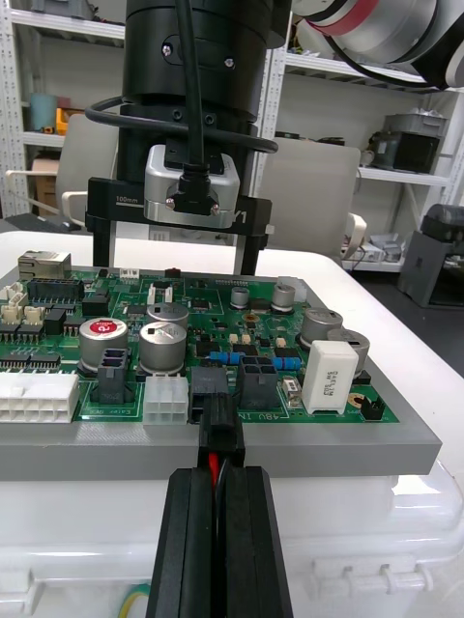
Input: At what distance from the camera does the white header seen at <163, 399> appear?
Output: 12.2cm
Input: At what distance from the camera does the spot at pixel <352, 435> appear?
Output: 12.5cm
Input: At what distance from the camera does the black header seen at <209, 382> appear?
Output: 13.1cm
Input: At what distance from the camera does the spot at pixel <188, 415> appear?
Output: 12.5cm
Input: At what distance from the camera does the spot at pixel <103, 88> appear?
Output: 258.2cm
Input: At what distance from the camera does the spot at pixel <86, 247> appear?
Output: 75.1cm
